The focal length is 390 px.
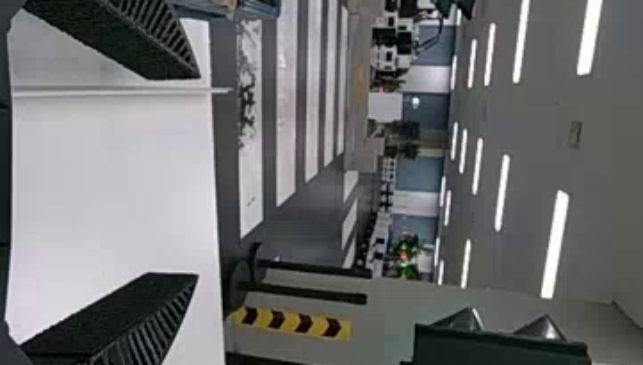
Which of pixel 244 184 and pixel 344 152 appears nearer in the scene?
pixel 244 184

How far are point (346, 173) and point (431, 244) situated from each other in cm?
753.9

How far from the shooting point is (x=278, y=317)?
101.44 inches

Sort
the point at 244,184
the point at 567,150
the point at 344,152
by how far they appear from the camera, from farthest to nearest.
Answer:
the point at 344,152 > the point at 567,150 > the point at 244,184

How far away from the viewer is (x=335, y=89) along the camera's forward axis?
5.481 meters

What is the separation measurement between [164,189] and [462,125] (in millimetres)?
11467

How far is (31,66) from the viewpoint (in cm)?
34.6

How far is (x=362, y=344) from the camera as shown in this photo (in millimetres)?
2472

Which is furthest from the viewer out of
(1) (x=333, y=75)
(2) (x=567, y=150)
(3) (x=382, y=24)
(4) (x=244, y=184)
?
(3) (x=382, y=24)

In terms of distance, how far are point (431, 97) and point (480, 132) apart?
4.884 metres

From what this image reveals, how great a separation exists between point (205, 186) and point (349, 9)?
5.987 metres

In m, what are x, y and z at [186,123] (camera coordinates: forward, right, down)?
(0.582, -0.202, -0.088)

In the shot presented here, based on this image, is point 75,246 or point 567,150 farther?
point 567,150

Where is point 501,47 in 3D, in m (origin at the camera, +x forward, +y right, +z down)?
(6.931, 3.318, -2.501)

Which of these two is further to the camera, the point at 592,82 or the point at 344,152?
the point at 344,152

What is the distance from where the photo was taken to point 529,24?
17.646 feet

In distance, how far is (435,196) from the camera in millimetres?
13243

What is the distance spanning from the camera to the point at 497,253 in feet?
20.087

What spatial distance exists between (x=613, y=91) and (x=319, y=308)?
2.898m

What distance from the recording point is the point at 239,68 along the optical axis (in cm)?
243.5

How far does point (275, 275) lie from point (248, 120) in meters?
1.323

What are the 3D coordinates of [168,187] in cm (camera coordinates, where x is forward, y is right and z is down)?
(55.1, -21.5, 0.7)

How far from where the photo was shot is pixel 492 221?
21.799 ft
